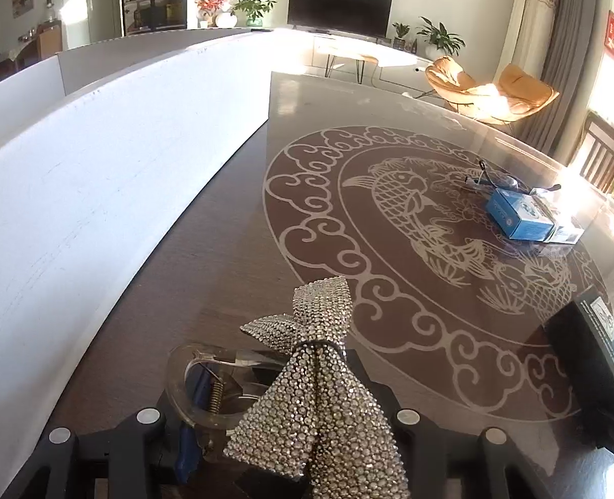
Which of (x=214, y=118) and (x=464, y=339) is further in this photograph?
(x=214, y=118)

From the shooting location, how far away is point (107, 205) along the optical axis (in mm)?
108

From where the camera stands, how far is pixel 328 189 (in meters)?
0.218

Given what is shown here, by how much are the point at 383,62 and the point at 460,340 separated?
2.737 metres

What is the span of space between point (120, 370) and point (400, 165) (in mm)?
264

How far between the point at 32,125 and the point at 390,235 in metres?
0.190

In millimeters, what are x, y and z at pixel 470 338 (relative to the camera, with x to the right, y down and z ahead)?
(89, 45, 145)

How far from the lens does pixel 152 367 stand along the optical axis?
0.112 meters

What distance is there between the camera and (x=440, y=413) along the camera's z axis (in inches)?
4.49

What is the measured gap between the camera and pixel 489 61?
6.757ft

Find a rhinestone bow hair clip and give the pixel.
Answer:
[313, 383]

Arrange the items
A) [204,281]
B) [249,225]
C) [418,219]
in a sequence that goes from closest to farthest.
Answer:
1. [204,281]
2. [249,225]
3. [418,219]

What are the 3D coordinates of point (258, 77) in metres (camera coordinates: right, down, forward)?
(-0.038, -0.154, 0.243)

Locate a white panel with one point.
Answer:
[31,212]

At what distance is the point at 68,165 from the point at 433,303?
7.05 inches

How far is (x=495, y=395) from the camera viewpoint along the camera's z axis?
0.122 meters

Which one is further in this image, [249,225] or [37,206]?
[249,225]

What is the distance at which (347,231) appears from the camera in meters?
0.189

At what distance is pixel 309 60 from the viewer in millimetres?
2338
